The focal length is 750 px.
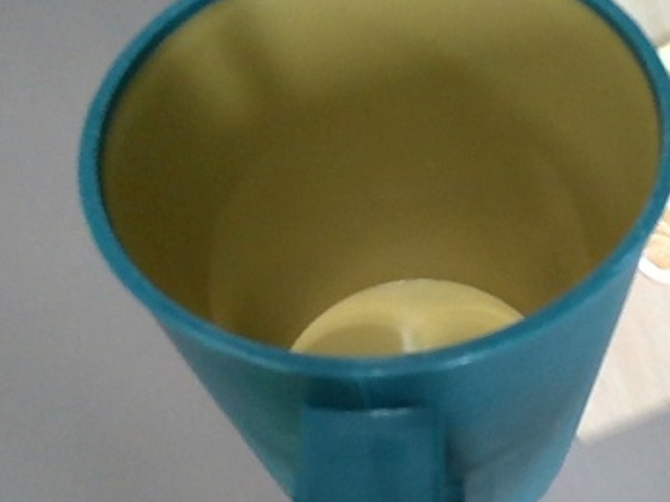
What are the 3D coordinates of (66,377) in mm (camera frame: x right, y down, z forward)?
(-158, 77, 470)

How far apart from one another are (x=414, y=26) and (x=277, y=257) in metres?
0.058

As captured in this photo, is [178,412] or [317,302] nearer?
[317,302]

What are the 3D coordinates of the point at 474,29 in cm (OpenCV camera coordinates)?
(2.4, -3.8, 13.2)

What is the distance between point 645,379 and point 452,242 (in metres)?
0.345

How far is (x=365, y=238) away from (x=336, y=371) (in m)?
0.091

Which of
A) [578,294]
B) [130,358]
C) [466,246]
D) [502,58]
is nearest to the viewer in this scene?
[578,294]

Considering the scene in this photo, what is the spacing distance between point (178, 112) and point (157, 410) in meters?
0.378

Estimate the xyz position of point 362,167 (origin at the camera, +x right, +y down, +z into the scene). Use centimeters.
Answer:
(0.6, -1.7, 16.2)

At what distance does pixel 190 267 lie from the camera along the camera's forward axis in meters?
0.136

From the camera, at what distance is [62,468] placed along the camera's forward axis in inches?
19.10

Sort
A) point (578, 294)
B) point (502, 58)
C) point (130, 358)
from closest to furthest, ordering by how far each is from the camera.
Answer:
point (578, 294) → point (502, 58) → point (130, 358)

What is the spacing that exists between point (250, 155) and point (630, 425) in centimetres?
41.5

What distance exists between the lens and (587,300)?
0.089m

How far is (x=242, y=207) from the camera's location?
5.91 inches

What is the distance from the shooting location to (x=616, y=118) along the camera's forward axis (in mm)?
117

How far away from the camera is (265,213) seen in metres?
0.157

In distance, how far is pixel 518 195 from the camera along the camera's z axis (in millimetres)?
154

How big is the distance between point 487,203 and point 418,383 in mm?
81

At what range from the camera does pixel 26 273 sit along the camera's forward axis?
0.455 meters

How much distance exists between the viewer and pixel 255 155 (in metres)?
0.147

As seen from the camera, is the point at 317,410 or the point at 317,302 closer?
the point at 317,410

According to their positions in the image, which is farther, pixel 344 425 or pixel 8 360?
pixel 8 360
